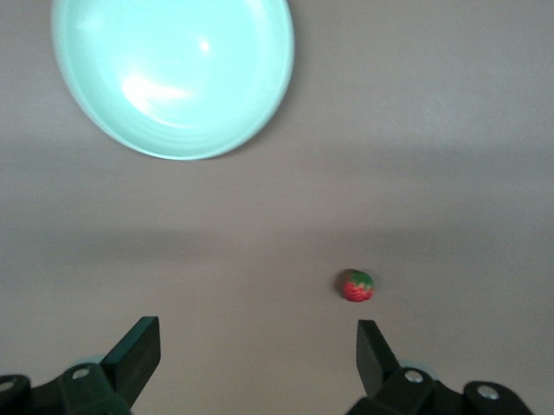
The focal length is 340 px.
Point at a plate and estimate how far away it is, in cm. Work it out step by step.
Location: (182, 79)
Edge pixels: (64, 79), (289, 79)
Span in pixels = 289 - 64 = 225 px
Real span: about 19.4 cm
Depth = focal length * real span / span in pixels = 340 * 19.4 / 225 = 29.3 cm
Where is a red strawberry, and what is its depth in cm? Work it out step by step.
Location: (357, 289)
Edge pixels: (357, 300), (359, 270)
Span in pixels = sqrt((359 - 357)^2 + (300 - 270)^2) = 30 px
Real span: about 3.2 cm
Depth = focal length * real span / span in pixels = 340 * 3.2 / 30 = 36.3 cm
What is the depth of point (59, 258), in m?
0.348
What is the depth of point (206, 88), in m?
0.314
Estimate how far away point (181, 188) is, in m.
0.338
